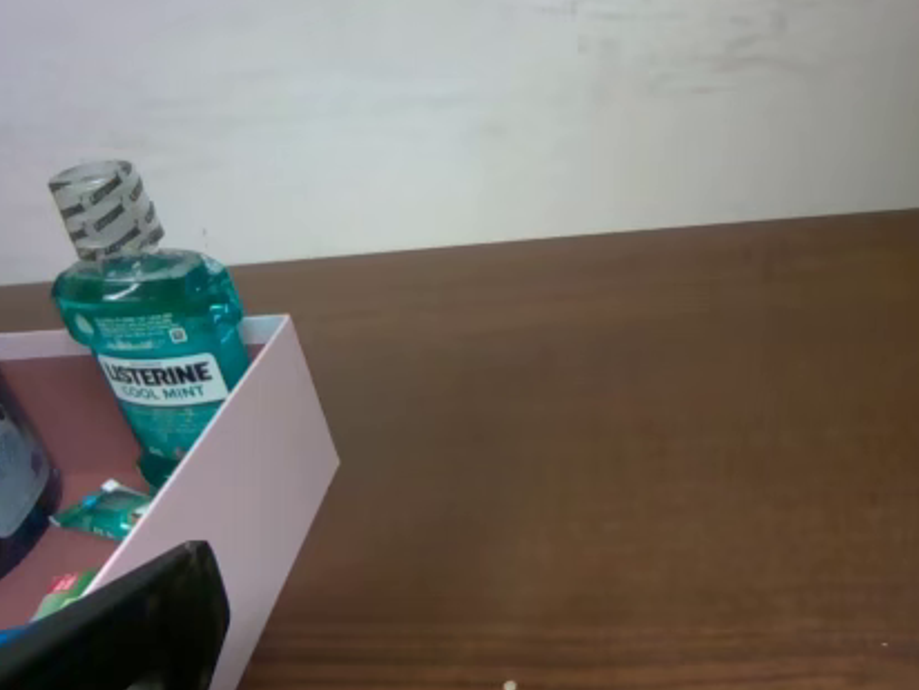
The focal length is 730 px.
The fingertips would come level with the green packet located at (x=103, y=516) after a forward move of twenty-one centimetres.
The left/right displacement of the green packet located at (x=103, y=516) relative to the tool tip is twenty-four centimetres to the left.
